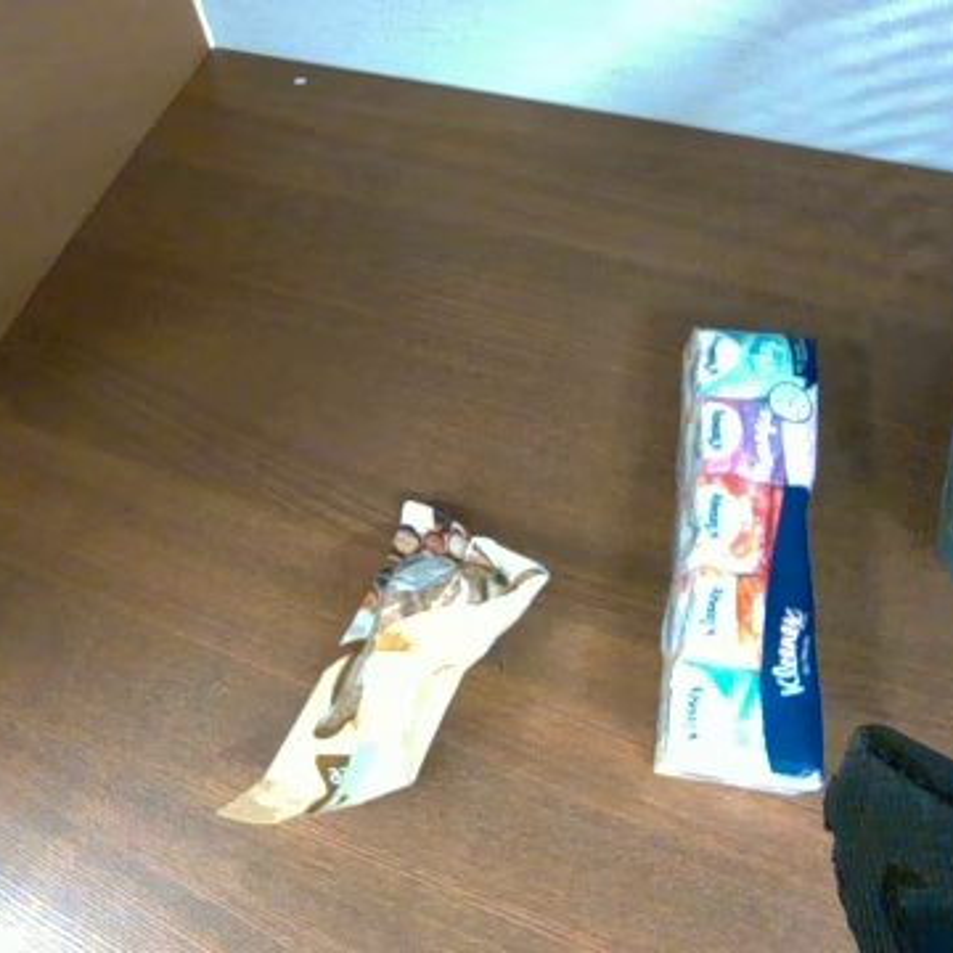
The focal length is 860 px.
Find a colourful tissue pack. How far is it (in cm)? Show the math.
Location: (737, 700)
Opposite edges: (676, 561), (808, 561)
Span in pixels = 808 - 676 = 132 px
Physical span: about 6.8 cm
Distance = focal length * physical span / span in pixels = 860 * 6.8 / 132 = 44.3 cm
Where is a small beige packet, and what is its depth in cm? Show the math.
Location: (456, 586)
Opposite edges: (314, 812), (478, 537)
Span in pixels = sqrt((478 - 314)^2 + (812 - 537)^2) = 320 px
Physical span: about 17.6 cm
Distance = focal length * physical span / span in pixels = 860 * 17.6 / 320 = 47.3 cm
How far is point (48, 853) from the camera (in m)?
0.499
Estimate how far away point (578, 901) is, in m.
0.452
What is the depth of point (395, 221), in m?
0.689
